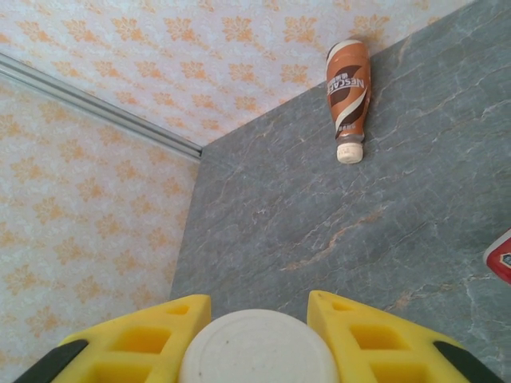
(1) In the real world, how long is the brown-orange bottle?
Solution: 168 mm.
